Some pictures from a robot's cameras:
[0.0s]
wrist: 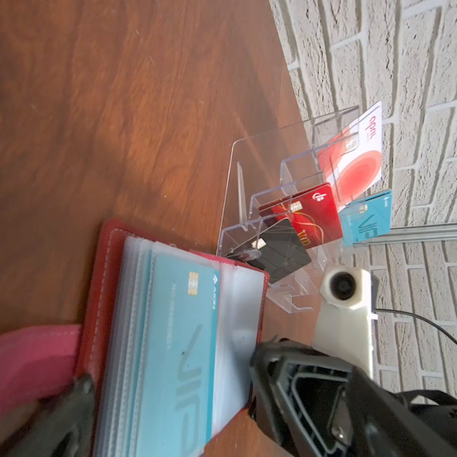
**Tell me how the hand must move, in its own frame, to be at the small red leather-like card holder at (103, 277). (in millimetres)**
left 46; up 29; forward 24

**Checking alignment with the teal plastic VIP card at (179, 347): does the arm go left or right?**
left

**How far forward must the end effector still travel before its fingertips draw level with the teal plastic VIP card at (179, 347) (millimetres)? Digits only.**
22

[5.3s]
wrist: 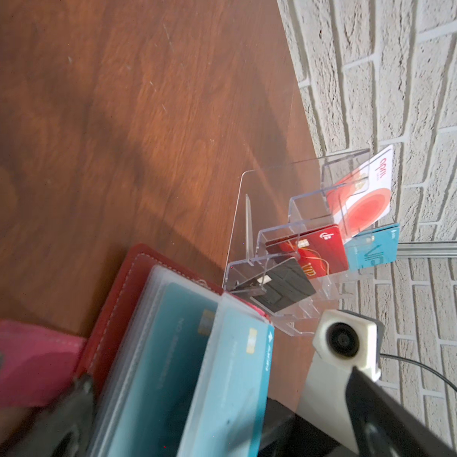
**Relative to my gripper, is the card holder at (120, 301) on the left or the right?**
left

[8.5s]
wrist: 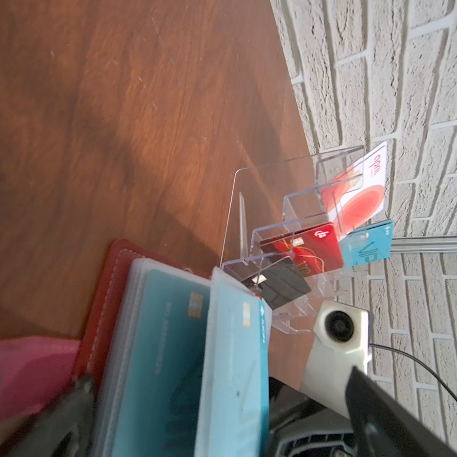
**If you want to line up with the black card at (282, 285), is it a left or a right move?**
right

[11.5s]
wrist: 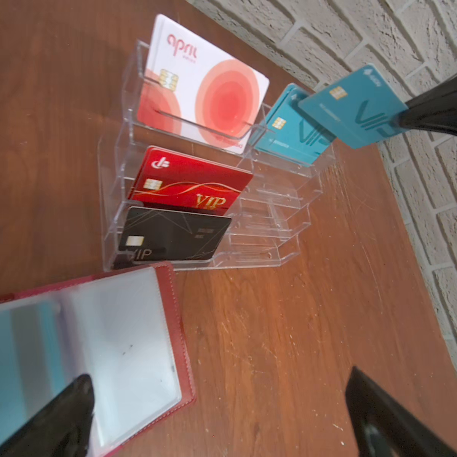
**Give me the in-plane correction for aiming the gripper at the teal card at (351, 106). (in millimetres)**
right 98; up 85

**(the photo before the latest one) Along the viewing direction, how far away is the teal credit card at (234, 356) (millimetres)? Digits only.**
99

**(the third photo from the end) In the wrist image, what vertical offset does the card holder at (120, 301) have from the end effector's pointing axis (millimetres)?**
up 17

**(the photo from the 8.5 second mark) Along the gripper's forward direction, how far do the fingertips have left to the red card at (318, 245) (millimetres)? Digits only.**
115

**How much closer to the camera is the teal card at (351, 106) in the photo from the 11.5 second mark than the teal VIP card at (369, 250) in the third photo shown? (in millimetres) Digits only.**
111

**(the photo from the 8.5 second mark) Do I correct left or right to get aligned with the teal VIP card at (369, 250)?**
right

